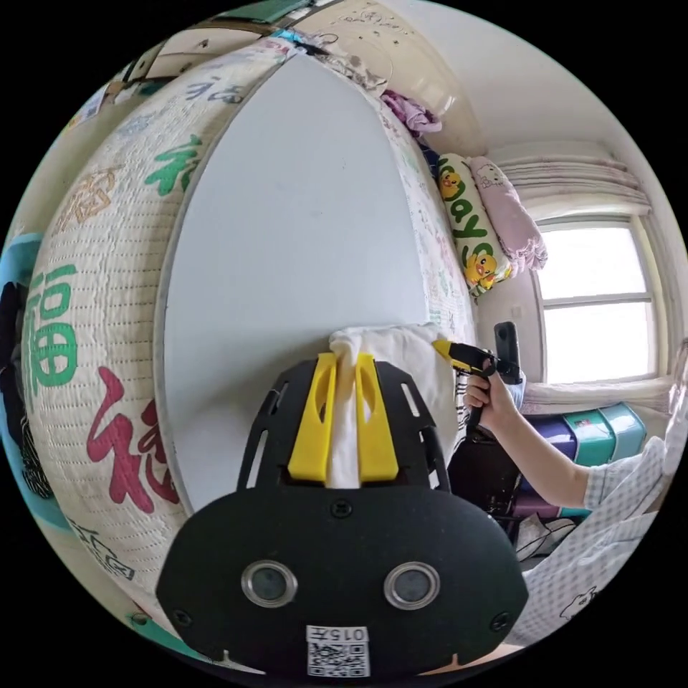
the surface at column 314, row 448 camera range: 7 cm
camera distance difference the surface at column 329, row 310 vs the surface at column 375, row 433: 14 cm
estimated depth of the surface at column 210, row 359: 12 cm
